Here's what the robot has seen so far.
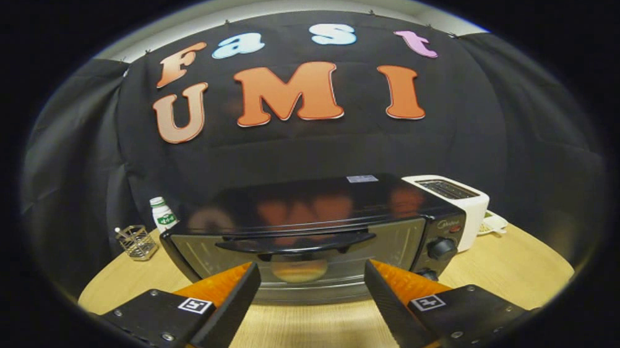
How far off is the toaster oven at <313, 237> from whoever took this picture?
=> 18.4 centimeters
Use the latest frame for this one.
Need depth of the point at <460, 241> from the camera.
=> 29.3 centimeters
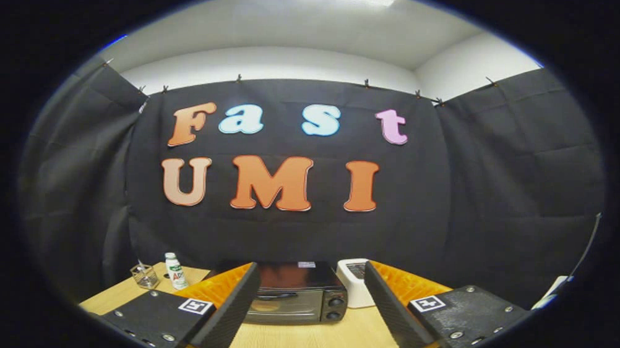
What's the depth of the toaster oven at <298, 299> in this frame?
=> 39.6 centimeters
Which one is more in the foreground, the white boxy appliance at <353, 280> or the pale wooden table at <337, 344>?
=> The pale wooden table
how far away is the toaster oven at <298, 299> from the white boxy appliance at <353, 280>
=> 19.7 centimeters
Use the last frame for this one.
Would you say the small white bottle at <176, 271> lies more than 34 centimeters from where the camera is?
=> Yes
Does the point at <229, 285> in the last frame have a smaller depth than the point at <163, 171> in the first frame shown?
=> Yes
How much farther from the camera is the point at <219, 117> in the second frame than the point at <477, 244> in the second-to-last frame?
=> 57.2 centimeters
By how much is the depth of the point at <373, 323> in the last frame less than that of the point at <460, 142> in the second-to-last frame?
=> 22.0 centimeters
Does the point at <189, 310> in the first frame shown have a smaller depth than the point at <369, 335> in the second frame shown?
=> Yes
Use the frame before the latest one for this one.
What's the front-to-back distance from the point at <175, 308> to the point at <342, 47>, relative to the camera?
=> 52.2 centimeters
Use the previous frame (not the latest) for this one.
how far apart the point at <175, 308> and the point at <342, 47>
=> 80.6 centimeters
